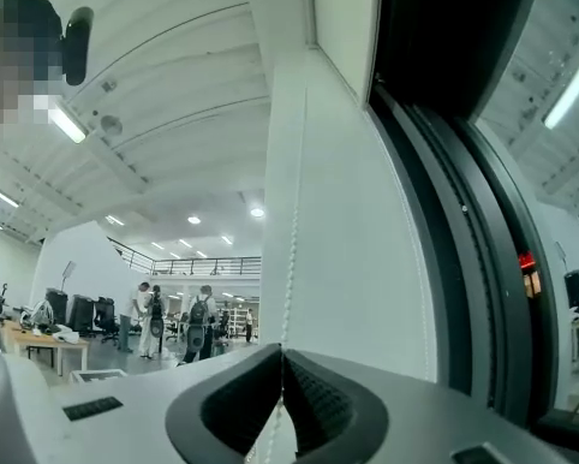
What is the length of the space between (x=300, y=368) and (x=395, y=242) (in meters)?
0.236

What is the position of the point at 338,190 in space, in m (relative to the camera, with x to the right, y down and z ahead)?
(0.079, -0.069, 0.294)

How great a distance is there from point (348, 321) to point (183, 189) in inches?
84.40

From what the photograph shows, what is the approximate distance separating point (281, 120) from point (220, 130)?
1.367m

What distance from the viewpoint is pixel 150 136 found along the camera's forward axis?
138.9cm

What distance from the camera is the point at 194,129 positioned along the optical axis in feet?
4.667

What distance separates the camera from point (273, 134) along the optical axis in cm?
38.8

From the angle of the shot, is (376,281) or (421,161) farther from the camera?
(421,161)

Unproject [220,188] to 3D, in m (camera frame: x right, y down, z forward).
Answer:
(-0.709, -0.466, 1.811)

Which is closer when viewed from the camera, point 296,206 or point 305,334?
point 305,334

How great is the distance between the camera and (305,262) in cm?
24.6

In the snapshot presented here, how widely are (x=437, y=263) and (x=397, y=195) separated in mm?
127

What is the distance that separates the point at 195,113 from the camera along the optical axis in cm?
128.9

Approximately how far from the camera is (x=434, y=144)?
24.1cm

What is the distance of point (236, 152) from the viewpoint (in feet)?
5.560

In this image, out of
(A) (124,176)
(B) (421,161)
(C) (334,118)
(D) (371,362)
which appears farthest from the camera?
(A) (124,176)

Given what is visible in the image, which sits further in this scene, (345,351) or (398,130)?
(398,130)

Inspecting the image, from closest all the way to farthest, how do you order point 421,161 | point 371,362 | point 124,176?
point 371,362
point 421,161
point 124,176

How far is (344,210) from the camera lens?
0.909 ft

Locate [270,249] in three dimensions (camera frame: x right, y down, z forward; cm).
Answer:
(-2.7, 2.5, 26.5)

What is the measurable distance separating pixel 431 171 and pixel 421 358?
0.909 ft

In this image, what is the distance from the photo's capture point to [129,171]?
5.437ft

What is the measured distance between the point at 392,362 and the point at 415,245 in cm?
16.7
